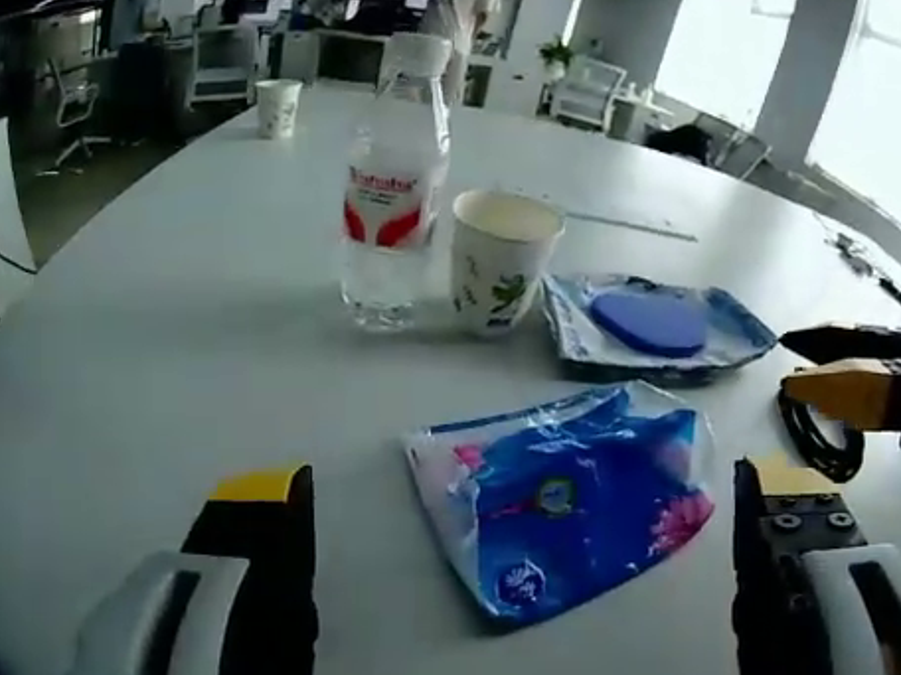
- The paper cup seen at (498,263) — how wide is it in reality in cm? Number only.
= 5.4
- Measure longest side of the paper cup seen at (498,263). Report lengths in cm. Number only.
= 9.2
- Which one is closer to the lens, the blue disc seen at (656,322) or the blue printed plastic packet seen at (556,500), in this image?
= blue printed plastic packet
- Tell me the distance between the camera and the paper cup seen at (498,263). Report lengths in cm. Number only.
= 23.3
